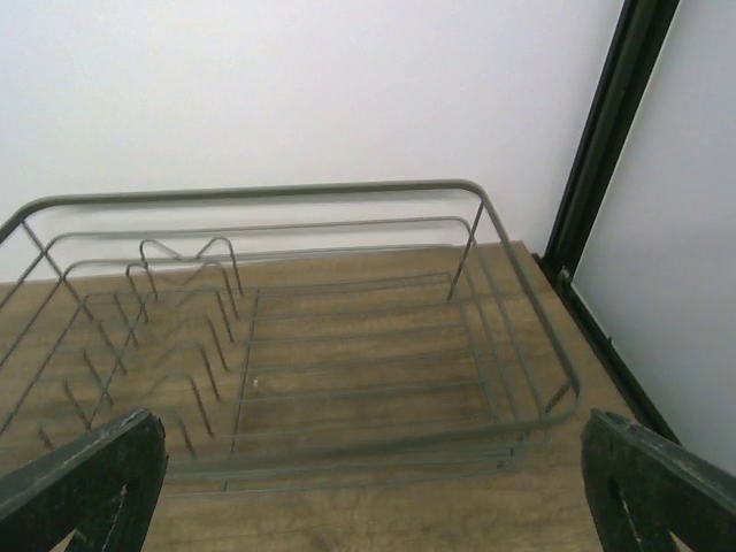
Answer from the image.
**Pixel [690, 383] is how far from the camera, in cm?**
37.1 centimetres

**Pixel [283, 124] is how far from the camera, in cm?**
41.2 centimetres

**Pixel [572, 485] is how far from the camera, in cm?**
31.0 centimetres

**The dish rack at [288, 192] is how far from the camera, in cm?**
43.0 centimetres

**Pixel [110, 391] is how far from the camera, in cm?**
37.6 centimetres

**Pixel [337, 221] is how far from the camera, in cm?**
48.7 centimetres

